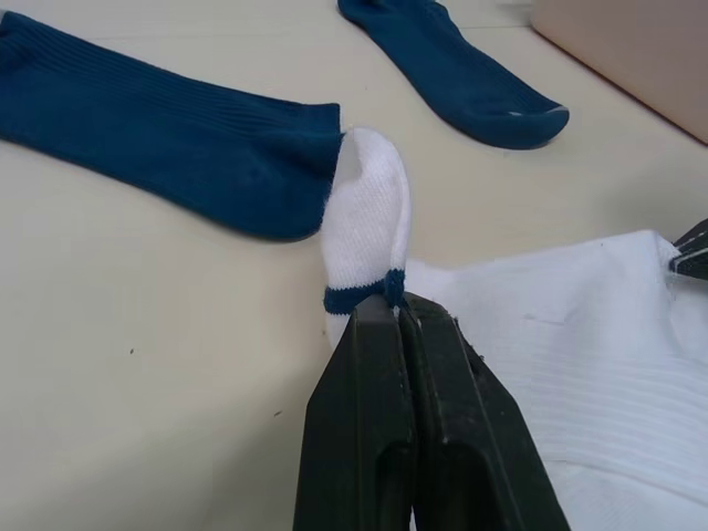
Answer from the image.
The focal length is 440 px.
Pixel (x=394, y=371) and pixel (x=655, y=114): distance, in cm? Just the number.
37.2
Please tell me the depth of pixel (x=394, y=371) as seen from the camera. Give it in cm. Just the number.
6.4
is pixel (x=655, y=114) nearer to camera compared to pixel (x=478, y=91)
No.
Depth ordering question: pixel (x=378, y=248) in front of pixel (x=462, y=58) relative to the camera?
Yes.
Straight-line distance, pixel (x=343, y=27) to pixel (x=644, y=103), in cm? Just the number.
23.5
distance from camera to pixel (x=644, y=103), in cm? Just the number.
33.3
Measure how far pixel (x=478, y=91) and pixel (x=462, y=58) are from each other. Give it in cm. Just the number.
4.4
